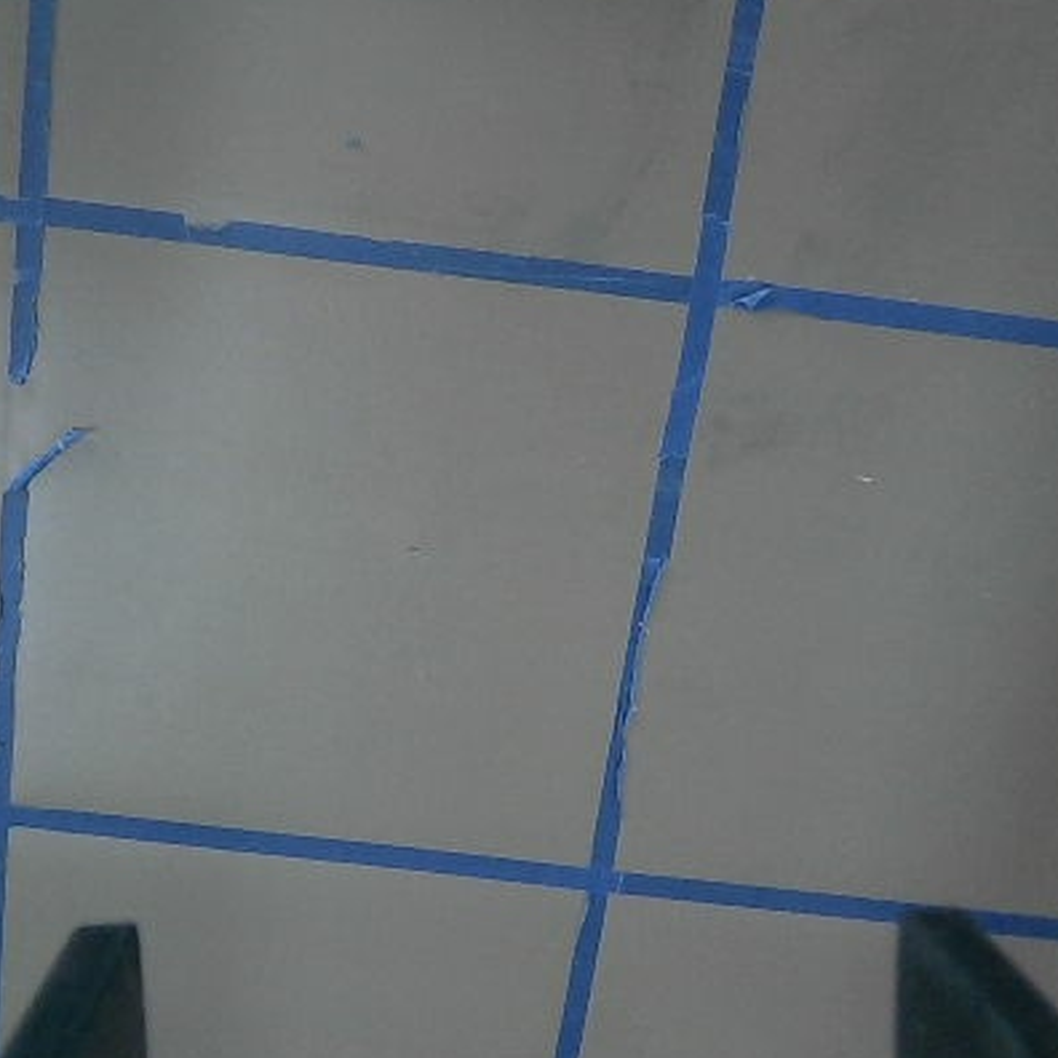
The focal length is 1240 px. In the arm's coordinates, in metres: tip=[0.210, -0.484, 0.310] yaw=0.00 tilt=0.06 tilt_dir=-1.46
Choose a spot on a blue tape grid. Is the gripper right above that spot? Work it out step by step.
Blue tape grid: at (30, 212)
Spot straight below the gripper: (452, 521)
Error right in the image ≈ -0.147 m
Error up in the image ≈ 0.116 m
Image right, in the arm's axes = (cos(yaw), sin(yaw)) = (cos(0.00), sin(0.00)) = (1.000, 0.000)
Image up, in the arm's axes = (-sin(yaw), cos(yaw)) = (0.000, 1.000)
Move = error right × image right + error up × image up = -0.147 × (1.000, 0.000) + 0.116 × (0.000, 1.000) = (-0.147, 0.116) m
Goal = tip + move = (0.210, -0.484) + (-0.147, 0.116) = (0.063, -0.368) m
Length of the move = √((-0.147)² + 0.116²) = 0.187 m
Lined up (within 0.02 m)? 0.187 ≥ 0.02, so no
